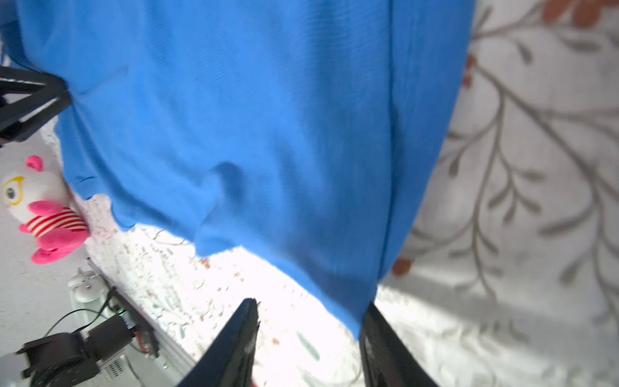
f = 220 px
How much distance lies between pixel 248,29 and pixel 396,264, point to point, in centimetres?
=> 11.4 cm.
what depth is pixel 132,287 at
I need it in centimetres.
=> 40.4 cm.
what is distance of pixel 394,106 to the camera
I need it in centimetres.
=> 7.8 cm.
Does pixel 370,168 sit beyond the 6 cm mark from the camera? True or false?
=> True.
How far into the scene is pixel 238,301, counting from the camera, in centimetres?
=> 19.1 cm.
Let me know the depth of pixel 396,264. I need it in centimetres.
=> 9.9 cm.
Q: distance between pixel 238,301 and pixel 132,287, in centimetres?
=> 35.1 cm.
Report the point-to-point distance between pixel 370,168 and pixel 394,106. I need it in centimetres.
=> 2.3 cm.
